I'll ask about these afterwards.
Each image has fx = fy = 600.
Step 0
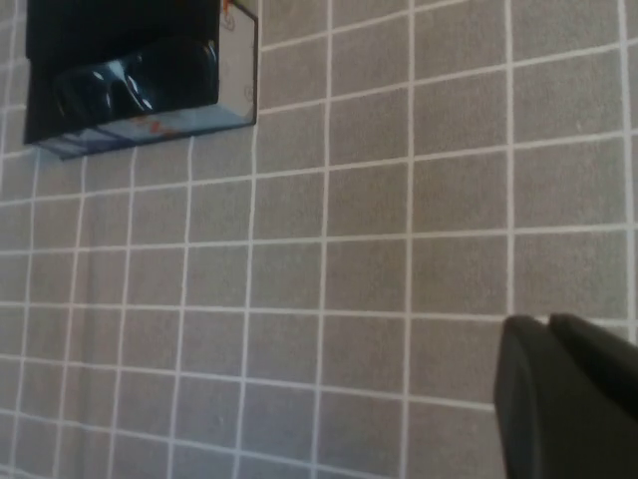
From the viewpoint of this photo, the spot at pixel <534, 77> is 0.282 metres away.
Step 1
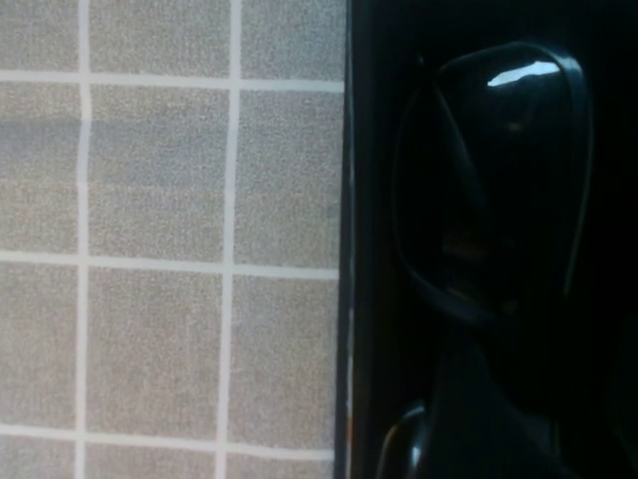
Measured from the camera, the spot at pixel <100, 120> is 0.163 metres away.
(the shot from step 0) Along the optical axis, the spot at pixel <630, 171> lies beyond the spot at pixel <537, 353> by 0.161 metres.
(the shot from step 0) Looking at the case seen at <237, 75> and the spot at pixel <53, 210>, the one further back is the spot at pixel <53, 210>.
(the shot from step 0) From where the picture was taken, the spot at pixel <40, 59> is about 0.416 metres away.
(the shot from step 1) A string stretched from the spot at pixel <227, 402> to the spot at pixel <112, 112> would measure 0.085 metres.
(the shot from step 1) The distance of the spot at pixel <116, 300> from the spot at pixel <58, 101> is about 0.056 metres.
